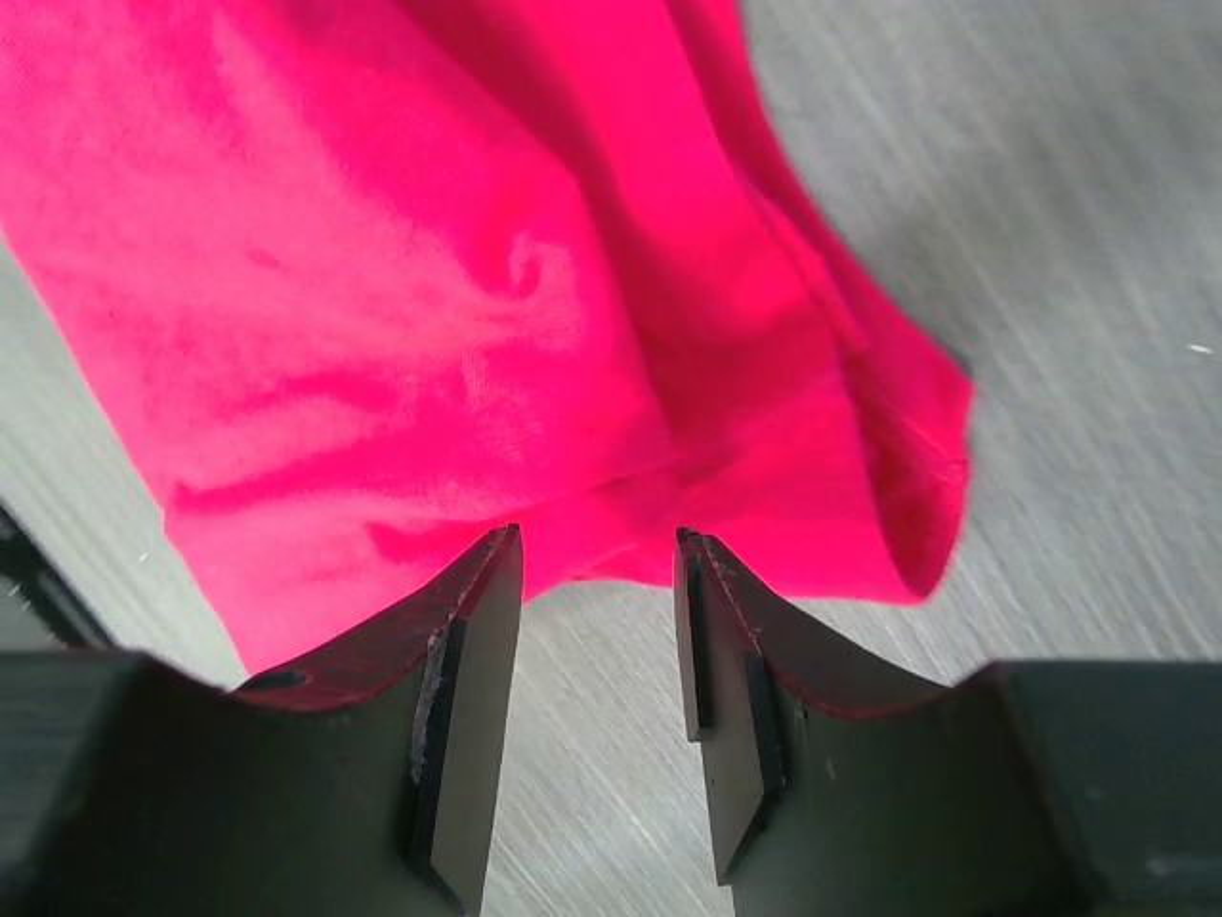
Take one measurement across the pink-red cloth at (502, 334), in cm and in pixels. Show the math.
Actual size ~ 27.0 cm
Edges: (63, 334), (921, 334)
Size in pixels = 921 - 63 = 858 px
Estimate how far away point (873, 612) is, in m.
0.23
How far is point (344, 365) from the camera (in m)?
0.21
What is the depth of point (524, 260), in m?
0.18
